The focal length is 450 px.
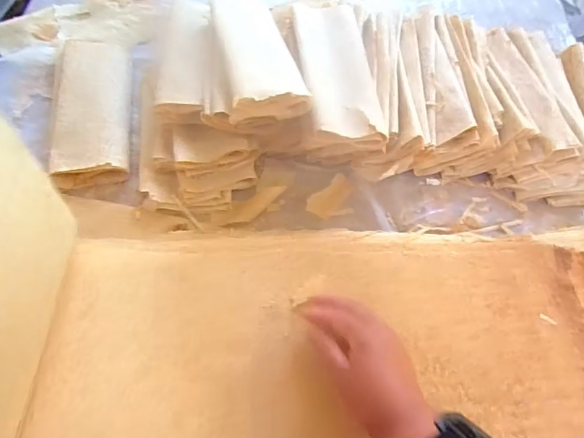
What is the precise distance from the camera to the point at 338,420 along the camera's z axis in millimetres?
452

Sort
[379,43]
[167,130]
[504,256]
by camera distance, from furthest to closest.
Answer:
[379,43] > [167,130] > [504,256]

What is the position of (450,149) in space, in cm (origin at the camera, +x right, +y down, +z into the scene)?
(22.0, -9.6, 62.4)

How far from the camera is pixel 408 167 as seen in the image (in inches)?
24.32

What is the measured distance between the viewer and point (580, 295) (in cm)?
52.4

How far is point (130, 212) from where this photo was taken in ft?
1.92

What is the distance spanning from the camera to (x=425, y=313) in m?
0.50

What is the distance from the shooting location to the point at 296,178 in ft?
2.12

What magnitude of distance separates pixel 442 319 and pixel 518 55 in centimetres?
45.4

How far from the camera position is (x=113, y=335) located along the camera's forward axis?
46.8 centimetres

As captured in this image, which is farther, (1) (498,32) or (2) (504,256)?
(1) (498,32)

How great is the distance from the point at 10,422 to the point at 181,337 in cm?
16.9

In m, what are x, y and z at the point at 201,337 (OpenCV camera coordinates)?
(-0.100, 0.130, 0.494)

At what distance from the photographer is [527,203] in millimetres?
632

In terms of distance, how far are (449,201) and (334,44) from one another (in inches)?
10.81

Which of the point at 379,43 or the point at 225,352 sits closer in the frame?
the point at 225,352

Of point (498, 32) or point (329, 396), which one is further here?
point (498, 32)

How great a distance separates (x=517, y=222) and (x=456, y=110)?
0.18m

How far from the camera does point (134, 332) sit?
0.48 meters

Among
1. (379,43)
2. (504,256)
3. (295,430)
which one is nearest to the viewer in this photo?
(295,430)

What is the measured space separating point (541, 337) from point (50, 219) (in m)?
0.53

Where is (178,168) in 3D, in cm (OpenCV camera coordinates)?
(-15.1, -6.8, 59.7)

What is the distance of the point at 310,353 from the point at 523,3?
0.83m
